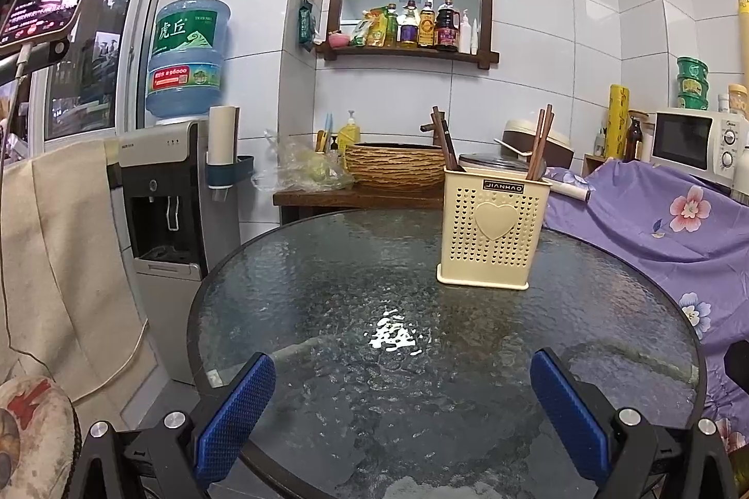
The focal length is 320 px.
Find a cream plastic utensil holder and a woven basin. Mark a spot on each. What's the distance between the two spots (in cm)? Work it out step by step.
Cream plastic utensil holder: at (492, 217), depth ≈ 39.5 cm
Woven basin: at (377, 165), depth ≈ 95.4 cm
Offset across the image ≈ 30.9 cm
Depth offset = 95.4 - 39.5 = 55.9 cm
Distance = √(offset across the image² + depth offset²) = √(30.9² + 55.9²) = 63.9 cm
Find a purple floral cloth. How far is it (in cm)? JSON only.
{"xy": [642, 226], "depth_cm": 78.9}
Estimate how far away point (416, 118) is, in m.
1.277
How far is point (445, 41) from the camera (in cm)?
103.4
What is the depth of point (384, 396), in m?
0.248
